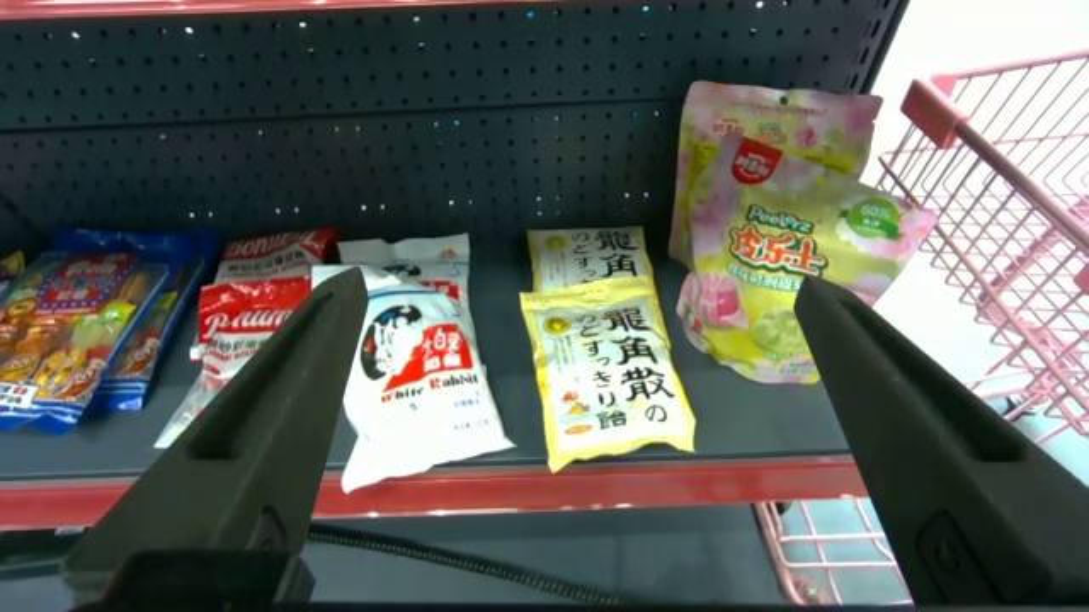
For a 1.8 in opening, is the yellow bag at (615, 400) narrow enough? nope
